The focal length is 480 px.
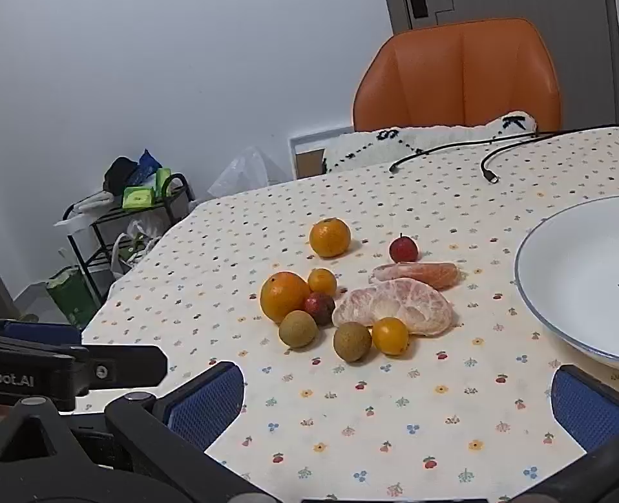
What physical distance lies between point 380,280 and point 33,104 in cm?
237.8

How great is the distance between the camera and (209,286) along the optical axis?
49.0 centimetres

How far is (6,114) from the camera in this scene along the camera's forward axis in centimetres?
213.8

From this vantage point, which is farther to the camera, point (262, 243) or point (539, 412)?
point (262, 243)

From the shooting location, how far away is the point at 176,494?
5.9 cm

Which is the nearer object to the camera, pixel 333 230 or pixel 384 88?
pixel 333 230

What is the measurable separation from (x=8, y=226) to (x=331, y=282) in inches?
109.14

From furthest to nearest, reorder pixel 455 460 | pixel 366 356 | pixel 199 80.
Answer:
pixel 199 80 > pixel 366 356 > pixel 455 460

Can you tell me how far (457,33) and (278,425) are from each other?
99.9 centimetres

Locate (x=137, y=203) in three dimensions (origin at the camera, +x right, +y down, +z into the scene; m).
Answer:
(-0.733, -0.198, 1.946)

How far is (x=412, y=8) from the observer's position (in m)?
1.610

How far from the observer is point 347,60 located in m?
1.765

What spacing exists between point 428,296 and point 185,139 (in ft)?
6.191

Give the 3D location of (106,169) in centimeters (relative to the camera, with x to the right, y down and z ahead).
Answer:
(-99.2, -38.5, 217.3)

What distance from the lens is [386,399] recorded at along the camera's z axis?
0.936 feet

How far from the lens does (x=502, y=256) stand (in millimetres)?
384

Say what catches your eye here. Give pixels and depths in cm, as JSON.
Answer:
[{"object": "white plate", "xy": [582, 322], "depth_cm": 27.8}, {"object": "pomelo", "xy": [395, 306], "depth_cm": 34.5}]

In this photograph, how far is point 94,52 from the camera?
1.914 m
